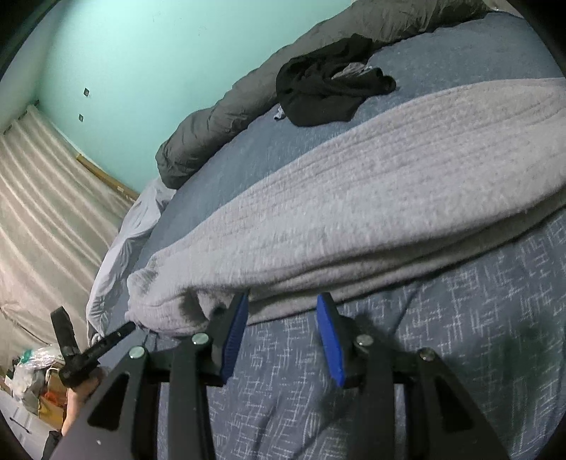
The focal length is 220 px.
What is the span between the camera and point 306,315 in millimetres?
172

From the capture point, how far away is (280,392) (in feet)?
0.465

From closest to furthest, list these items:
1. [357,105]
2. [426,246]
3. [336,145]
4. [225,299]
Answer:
[426,246] → [225,299] → [336,145] → [357,105]

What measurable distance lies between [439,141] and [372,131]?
71 mm

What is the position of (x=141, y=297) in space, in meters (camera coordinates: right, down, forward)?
(-0.210, 0.082, 0.266)

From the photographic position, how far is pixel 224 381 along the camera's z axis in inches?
2.58

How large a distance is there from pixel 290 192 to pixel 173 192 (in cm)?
111.0

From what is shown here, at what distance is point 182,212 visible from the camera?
692 mm

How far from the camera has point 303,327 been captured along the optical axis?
16.8 centimetres

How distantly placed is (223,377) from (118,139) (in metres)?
1.865

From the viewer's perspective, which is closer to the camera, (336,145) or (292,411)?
(292,411)

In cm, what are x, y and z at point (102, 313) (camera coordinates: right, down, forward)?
(-79.2, 31.3, 67.0)

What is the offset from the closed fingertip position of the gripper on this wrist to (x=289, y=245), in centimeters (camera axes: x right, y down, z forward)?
(0.3, -3.5, 1.7)

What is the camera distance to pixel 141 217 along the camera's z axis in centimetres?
109.7

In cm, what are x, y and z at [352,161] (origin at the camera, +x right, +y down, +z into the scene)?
(6.7, -7.7, 18.9)

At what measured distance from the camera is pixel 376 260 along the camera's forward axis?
11.9cm

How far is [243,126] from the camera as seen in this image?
2.603 ft

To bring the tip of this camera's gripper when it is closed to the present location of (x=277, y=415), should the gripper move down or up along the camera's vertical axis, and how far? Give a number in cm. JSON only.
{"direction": "down", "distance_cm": 9.7}

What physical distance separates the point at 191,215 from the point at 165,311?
413 millimetres

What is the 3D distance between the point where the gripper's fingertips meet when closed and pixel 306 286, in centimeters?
2.4

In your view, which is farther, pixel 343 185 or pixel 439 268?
pixel 343 185

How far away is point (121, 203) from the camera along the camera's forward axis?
157.0 centimetres

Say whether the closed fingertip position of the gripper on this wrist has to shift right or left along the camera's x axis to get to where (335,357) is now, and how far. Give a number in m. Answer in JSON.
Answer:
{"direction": "right", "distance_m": 0.020}

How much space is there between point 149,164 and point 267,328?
5.607ft

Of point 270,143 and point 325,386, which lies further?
point 270,143

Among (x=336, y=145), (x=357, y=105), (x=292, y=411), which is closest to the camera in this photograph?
(x=292, y=411)

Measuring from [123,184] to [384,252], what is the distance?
2174mm
